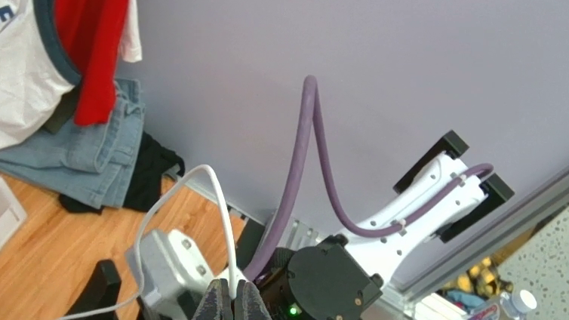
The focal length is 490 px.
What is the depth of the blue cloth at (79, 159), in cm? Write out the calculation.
Physical size ≈ 13.7 cm
Endpoints: (62, 127), (105, 205)
Size in pixels = √((105 - 62)² + (205 - 127)²) = 89 px
Distance from the camera = focal length · physical size / size in pixels = 490 · 13.7 / 89 = 75.4 cm
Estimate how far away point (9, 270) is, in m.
0.63
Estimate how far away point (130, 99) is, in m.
0.79
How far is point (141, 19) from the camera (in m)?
0.73
